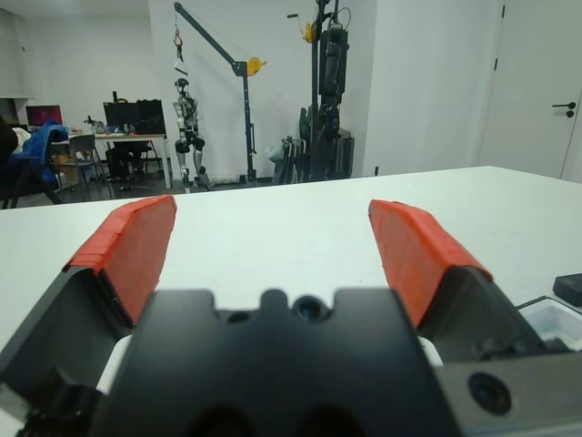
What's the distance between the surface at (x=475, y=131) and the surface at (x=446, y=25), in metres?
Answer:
About 0.626 metres apart.
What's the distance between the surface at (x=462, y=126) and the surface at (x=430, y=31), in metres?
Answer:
About 0.571 metres apart.
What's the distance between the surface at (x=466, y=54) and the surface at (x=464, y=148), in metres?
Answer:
About 0.531 metres apart.
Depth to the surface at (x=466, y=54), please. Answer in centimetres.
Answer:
151.1 centimetres, roughly.
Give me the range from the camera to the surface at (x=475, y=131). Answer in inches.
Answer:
Depth: 66.1 inches.
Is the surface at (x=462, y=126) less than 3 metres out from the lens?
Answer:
Yes
